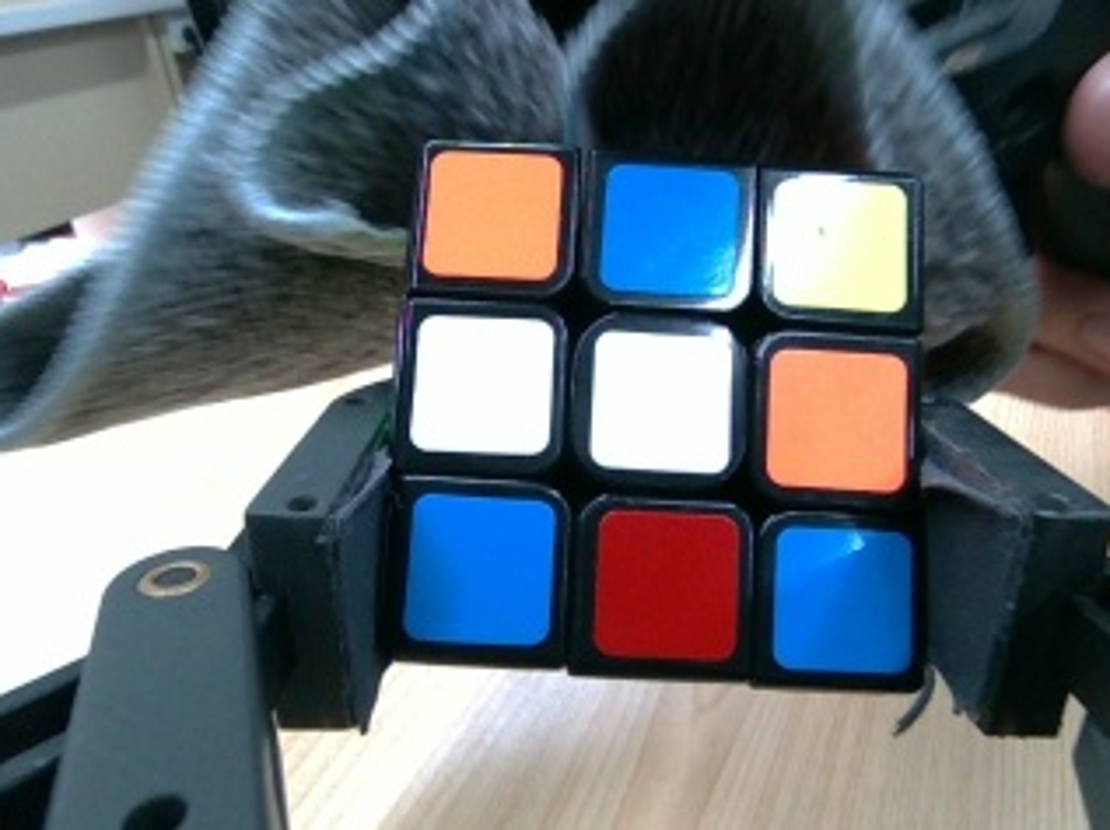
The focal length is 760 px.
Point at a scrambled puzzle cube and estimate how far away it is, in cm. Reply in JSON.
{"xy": [656, 446], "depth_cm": 8.6}
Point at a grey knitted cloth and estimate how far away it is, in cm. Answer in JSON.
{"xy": [78, 344], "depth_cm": 11.4}
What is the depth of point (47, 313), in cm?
11.8
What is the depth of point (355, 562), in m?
0.076
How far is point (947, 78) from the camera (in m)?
0.117
